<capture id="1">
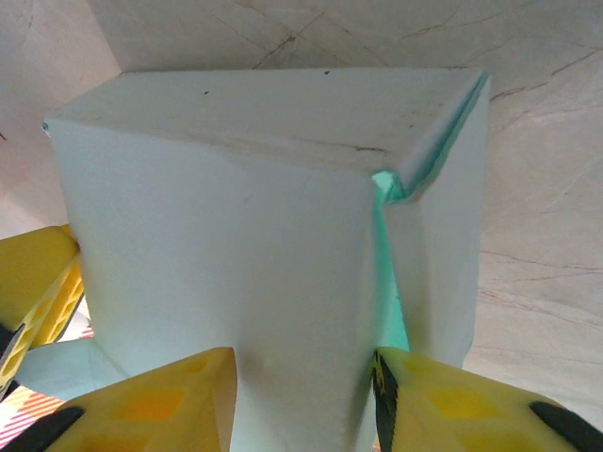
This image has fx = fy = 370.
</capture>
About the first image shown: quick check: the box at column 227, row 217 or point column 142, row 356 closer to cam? the box at column 227, row 217
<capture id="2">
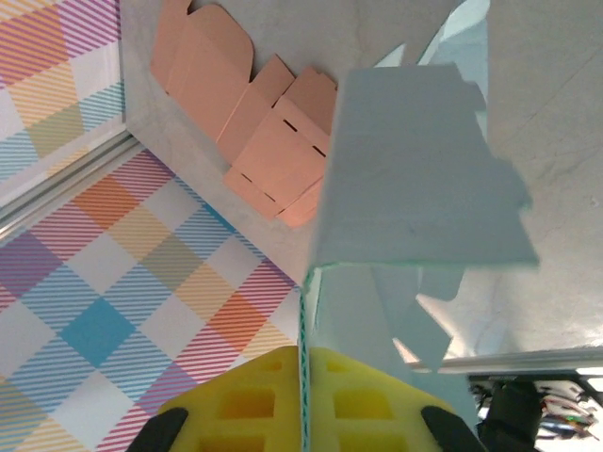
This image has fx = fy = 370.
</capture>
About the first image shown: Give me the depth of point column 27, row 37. ~170 mm
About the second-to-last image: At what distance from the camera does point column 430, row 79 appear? ~96 mm
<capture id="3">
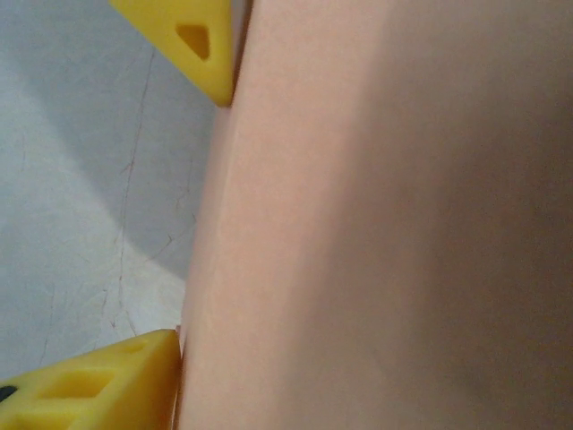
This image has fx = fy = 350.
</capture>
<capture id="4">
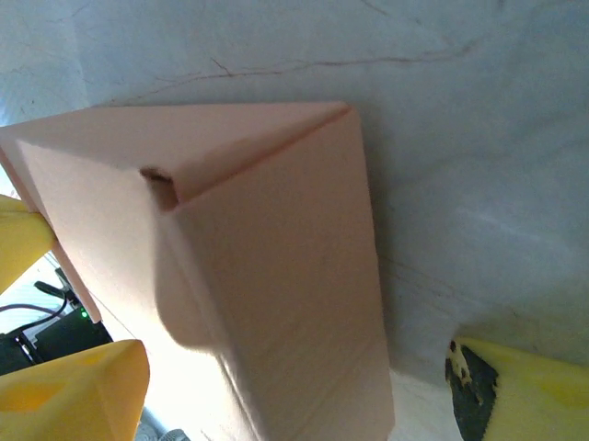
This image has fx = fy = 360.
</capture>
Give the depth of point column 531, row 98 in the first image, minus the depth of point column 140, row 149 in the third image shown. -57 mm
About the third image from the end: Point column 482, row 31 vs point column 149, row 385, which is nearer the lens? point column 482, row 31
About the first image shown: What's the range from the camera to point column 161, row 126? ~103 mm
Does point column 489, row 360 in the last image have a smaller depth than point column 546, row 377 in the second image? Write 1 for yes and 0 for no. 1
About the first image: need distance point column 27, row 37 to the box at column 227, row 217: ~159 mm
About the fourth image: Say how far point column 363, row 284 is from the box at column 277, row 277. ~28 mm
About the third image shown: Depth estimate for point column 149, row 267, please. ~162 mm
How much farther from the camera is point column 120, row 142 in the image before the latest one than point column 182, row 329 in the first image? 44 mm
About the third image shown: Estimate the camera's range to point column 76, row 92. ~161 mm
